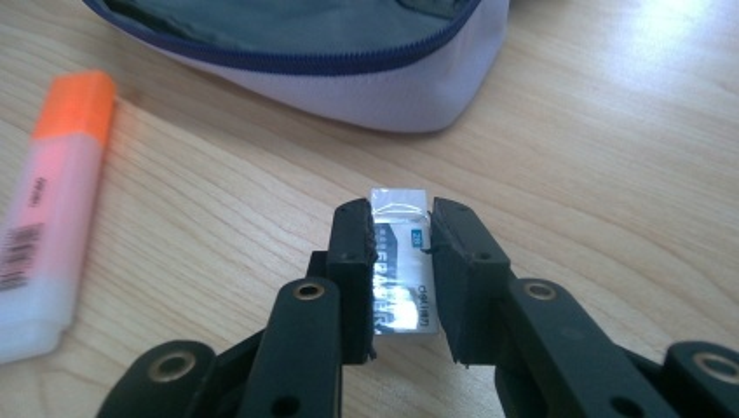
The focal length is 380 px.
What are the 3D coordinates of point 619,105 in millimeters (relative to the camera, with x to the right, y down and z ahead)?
(108, -45, 162)

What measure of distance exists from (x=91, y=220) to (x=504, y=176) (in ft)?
0.515

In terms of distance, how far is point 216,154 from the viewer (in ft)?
0.517

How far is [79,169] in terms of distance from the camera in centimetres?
14.0

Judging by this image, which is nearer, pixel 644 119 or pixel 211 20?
pixel 644 119

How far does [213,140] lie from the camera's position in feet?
0.531

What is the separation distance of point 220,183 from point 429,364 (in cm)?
10.2

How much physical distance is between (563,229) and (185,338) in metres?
0.129

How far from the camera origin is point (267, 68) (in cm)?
13.3

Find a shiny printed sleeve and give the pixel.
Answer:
(400,262)

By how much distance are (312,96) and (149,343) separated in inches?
3.86

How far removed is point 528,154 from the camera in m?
0.150

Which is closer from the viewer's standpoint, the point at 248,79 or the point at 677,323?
the point at 677,323

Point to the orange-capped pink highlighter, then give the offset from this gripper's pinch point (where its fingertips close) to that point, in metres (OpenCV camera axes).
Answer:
[53, 216], offset (-0.114, -0.004, 0.013)

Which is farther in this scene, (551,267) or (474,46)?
(474,46)

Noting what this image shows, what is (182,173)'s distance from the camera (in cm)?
15.2

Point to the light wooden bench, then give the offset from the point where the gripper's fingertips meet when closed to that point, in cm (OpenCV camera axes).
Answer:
[610, 173], offset (8.3, -2.0, 3.1)

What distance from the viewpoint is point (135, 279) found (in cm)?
12.7

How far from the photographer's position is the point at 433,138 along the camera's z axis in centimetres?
15.7

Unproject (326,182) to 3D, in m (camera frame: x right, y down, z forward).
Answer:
(-0.016, -0.010, 0.146)
